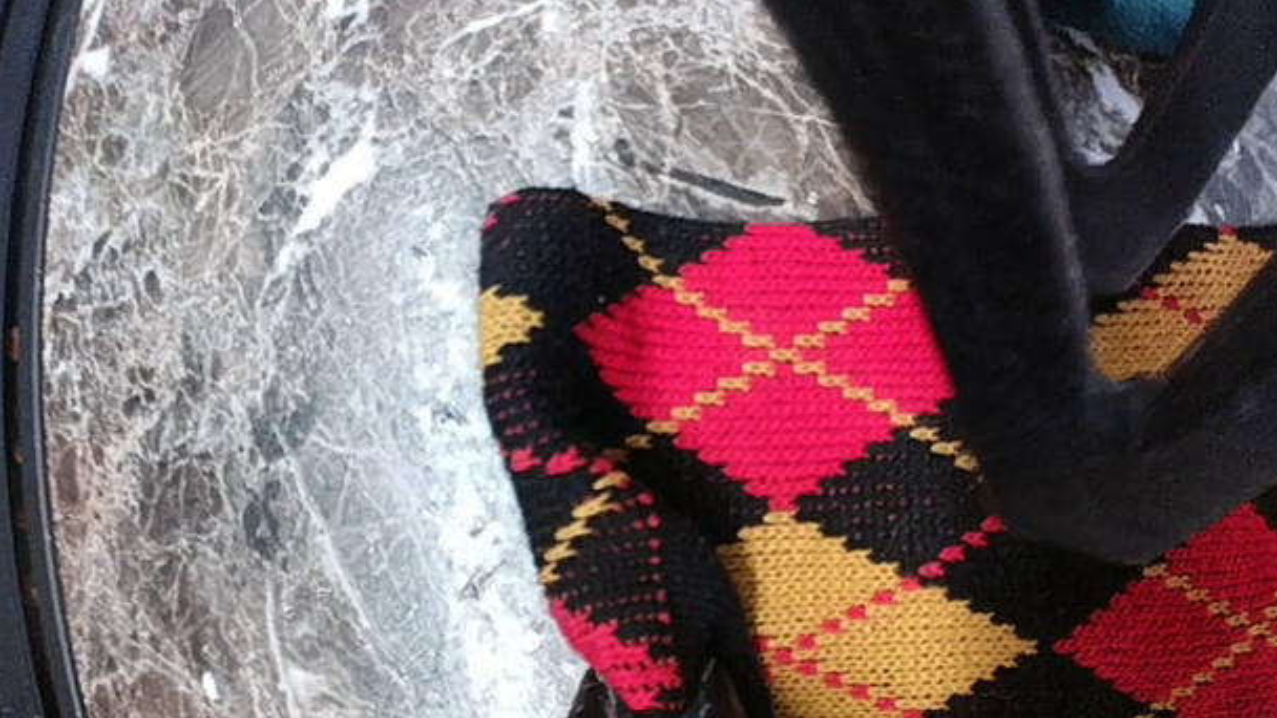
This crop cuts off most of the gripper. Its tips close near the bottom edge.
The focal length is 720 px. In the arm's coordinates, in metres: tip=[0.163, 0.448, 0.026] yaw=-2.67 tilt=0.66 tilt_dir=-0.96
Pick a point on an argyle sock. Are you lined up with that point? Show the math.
Argyle sock: pixel (836, 450)
Where the gripper would land if it went straight down: (670, 669)
Error right in the image ≈ 0.021 m
Error up in the image ≈ 0.031 m
Image right, in the arm's axes = (cos(yaw), sin(yaw)) = (cos(-2.67), sin(-2.67)) = (-0.891, -0.454)
Image up, in the arm's axes = (-sin(yaw), cos(yaw)) = (0.454, -0.891)
Move = error right * image right + error up * image up = 0.021 * (-0.891, -0.454) + 0.031 * (0.454, -0.891) = (-0.005, -0.037) m
Goal = tip + move = (0.163, 0.448) + (-0.005, -0.037) = (0.158, 0.411) m
Length of the move = sqrt((-0.005)^2 + (-0.037)^2) = 0.037 m
Lined up (within 0.02 m)? 0.037 >= 0.02, so no
